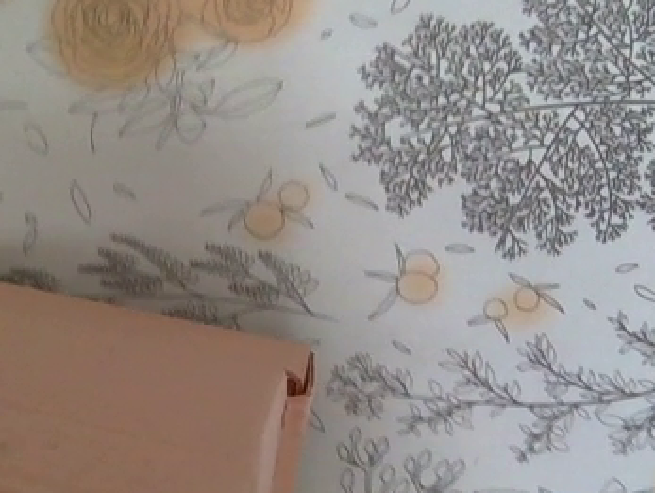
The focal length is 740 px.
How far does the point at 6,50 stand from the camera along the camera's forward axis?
22.2 cm

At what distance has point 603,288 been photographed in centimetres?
21.7

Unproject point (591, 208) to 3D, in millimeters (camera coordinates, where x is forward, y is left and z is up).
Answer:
(220, -73, 10)

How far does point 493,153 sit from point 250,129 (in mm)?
71

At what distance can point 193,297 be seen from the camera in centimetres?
21.4

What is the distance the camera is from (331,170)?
0.22m

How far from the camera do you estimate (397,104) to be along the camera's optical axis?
0.22 m

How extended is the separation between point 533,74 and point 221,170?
0.09m

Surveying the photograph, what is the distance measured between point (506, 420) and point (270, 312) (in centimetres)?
7.3

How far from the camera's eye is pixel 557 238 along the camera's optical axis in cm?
21.9

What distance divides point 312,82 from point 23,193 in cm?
9.4

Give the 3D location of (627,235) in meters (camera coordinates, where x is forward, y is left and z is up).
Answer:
(0.219, -0.083, 0.003)

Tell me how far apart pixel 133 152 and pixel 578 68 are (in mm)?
131

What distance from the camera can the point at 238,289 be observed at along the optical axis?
0.704 feet

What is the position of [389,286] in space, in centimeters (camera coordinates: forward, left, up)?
(21.6, -1.7, -1.2)

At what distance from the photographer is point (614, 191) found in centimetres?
22.1

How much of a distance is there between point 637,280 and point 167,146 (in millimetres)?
139

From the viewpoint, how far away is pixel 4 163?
0.714ft
